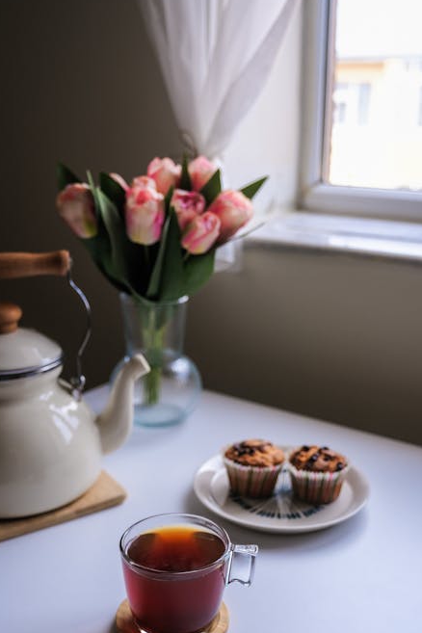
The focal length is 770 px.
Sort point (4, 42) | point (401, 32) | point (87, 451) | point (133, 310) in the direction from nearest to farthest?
point (87, 451)
point (133, 310)
point (401, 32)
point (4, 42)

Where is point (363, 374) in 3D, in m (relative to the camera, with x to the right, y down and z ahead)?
(0.27, 0.10, 1.35)

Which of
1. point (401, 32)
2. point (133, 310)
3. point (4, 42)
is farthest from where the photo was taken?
point (4, 42)

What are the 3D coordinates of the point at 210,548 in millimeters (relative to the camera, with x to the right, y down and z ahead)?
(0, 226, 743)

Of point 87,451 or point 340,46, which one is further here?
point 340,46

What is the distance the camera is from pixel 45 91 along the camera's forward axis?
5.69 feet

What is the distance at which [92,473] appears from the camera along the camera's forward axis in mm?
933

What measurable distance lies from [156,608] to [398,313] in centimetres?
73

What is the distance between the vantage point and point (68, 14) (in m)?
1.62

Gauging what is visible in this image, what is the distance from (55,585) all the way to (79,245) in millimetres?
1060

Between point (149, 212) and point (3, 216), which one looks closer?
point (149, 212)

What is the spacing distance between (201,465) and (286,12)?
71 centimetres

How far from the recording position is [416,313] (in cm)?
125

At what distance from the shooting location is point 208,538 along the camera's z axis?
75 centimetres

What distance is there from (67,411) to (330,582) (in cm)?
36

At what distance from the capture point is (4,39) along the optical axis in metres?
1.78

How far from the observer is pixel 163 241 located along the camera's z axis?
106cm

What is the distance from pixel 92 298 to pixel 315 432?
76 cm

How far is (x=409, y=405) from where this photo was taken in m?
1.30

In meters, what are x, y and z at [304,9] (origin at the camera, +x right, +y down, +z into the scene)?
(0.18, -0.59, 1.47)

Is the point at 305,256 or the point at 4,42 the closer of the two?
the point at 305,256

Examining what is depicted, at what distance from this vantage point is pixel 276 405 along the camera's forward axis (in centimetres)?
148

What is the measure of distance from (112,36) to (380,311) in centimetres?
78
